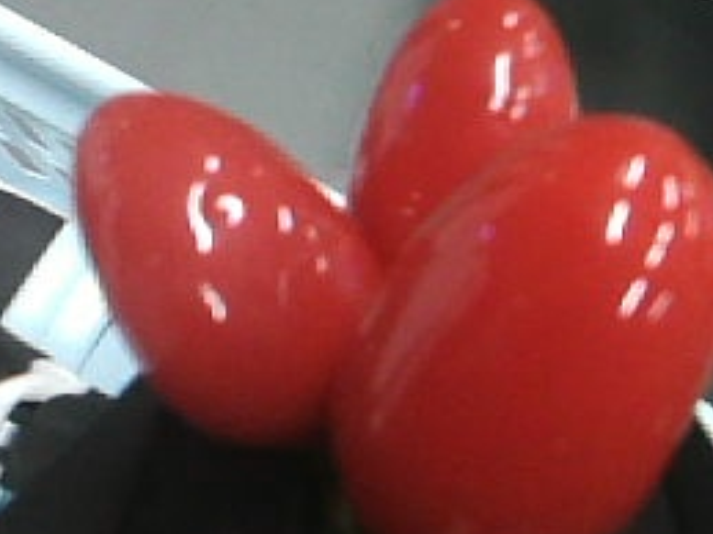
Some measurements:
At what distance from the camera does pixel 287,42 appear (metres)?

1.303m

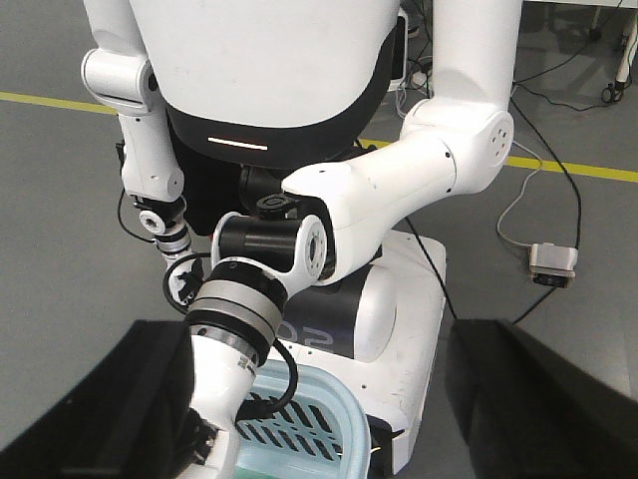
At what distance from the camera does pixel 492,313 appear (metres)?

1.351m

